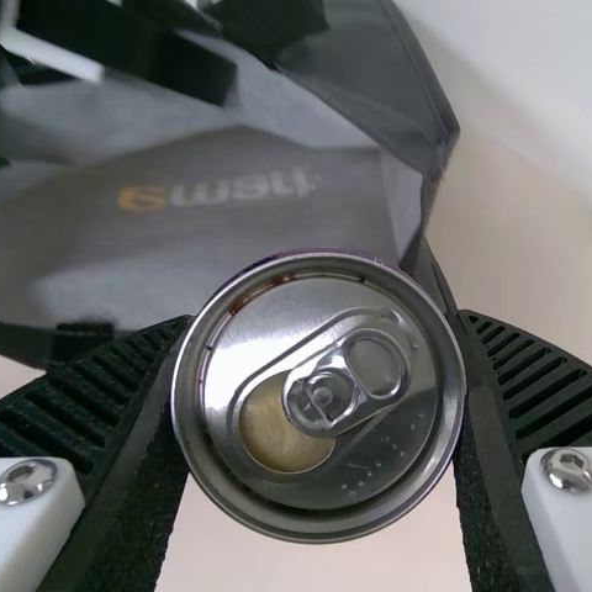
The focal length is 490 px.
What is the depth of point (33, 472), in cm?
6.4
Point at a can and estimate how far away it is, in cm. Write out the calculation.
Location: (318, 379)
Opposite edges: (172, 397), (464, 397)
Size in the image = 464 - 172 = 292 px
Real size ≈ 5.5 cm
Depth = focal length * real size / size in the image = 490 * 5.5 / 292 = 9.2 cm
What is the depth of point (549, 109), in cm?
43.4
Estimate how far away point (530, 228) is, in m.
0.463
